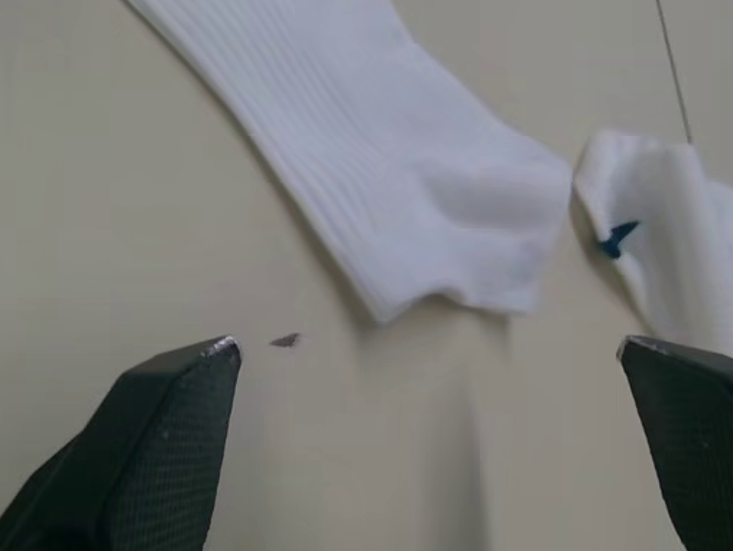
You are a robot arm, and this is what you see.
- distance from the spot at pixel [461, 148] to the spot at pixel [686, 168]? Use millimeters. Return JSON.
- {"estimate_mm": 90}
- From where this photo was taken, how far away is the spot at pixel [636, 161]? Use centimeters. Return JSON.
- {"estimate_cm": 23.7}
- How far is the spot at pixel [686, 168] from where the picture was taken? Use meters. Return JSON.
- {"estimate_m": 0.203}
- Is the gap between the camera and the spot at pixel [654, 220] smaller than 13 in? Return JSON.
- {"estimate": true}
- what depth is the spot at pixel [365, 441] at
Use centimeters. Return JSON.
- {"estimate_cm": 13.0}
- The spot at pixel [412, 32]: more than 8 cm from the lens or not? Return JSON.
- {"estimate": true}
